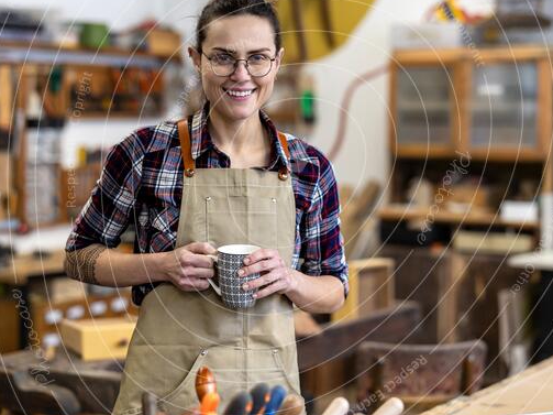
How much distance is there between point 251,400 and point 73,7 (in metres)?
4.48

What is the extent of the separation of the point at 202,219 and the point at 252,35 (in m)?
0.36

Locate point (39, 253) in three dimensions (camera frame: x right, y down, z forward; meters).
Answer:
(-1.27, 0.25, 5.29)

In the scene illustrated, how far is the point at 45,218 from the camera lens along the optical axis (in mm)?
5398

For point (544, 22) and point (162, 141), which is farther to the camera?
point (544, 22)

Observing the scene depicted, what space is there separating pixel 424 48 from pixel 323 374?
200 cm

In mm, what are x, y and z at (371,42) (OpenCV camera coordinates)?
(556, -970, 5771)

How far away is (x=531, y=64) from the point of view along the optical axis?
4.94 metres

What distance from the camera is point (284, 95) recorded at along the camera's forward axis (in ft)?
20.0

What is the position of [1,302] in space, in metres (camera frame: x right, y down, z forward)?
(-1.37, 0.47, 4.94)

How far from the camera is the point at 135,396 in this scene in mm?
1894

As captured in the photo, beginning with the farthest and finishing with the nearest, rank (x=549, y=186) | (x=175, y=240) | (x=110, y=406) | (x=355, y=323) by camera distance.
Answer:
(x=549, y=186) > (x=355, y=323) > (x=110, y=406) > (x=175, y=240)

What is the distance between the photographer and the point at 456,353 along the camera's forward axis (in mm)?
3245

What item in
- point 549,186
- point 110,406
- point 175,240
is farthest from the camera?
point 549,186

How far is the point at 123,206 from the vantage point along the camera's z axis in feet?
6.24

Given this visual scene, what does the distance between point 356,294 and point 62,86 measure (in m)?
2.15

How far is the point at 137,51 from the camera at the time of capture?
234 inches

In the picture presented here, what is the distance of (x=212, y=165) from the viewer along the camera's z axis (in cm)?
191

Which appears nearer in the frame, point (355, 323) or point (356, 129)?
point (355, 323)

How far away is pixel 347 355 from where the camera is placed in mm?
3778

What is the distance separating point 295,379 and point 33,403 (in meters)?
0.91

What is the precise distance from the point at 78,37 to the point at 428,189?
212cm

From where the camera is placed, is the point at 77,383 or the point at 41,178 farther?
the point at 41,178
